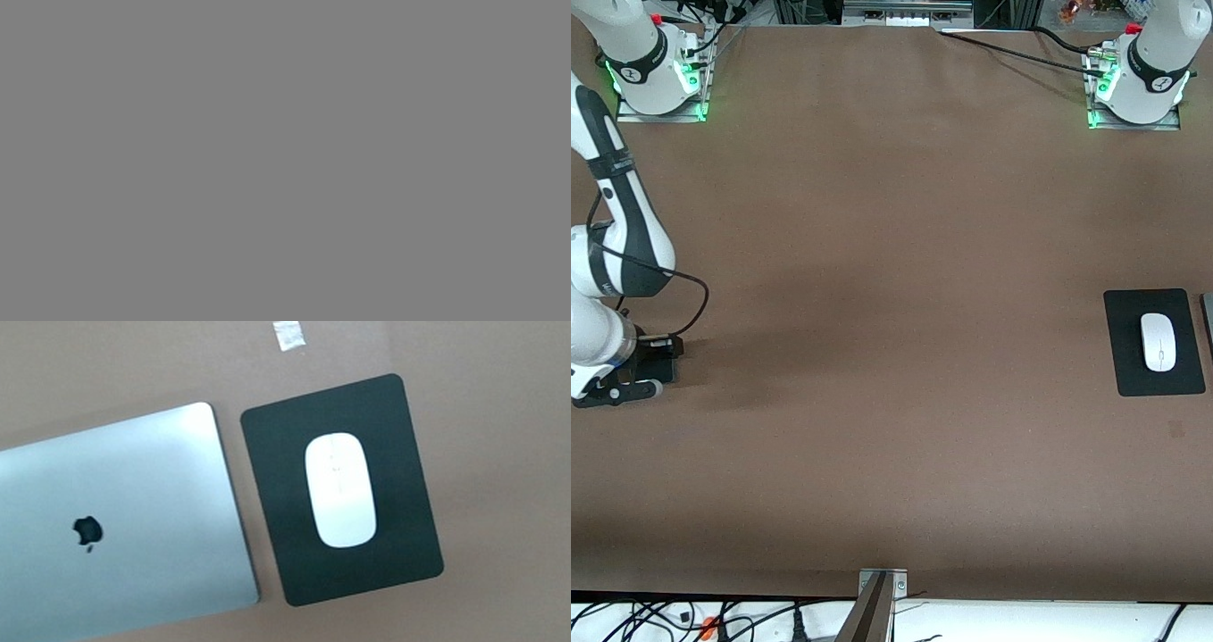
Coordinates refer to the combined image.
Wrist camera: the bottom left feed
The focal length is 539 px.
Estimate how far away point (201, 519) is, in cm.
53.9
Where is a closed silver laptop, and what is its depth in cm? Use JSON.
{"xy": [100, 525], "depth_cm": 54.6}
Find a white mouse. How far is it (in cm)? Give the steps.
Pixel: (340, 491)
Edge pixels: (329, 433), (350, 546)
Size in the image = √((350 − 329)² + (546 − 433)²) = 115 px
Physical size ≈ 11.5 cm
Depth = focal length × physical size / size in the image = 539 × 11.5 / 115 = 53.9 cm
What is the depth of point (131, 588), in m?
0.552
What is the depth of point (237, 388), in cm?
53.4
